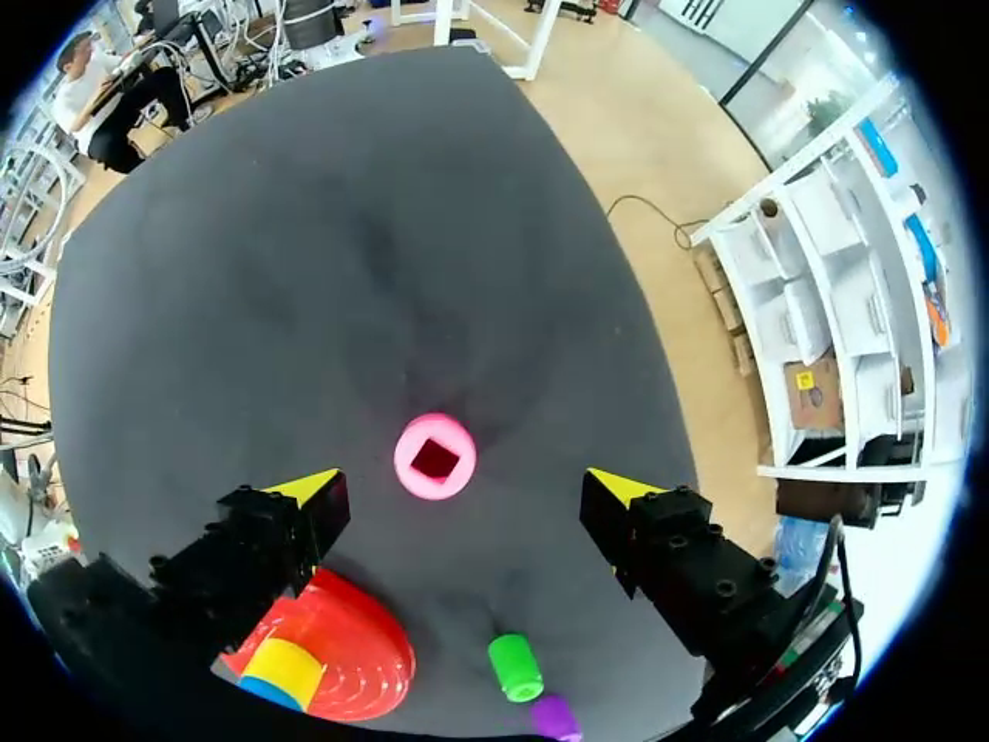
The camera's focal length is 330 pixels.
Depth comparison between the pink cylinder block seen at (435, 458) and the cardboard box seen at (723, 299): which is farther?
the cardboard box
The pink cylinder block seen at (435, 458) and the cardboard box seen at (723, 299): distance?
1365mm
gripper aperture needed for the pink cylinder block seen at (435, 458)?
34mm
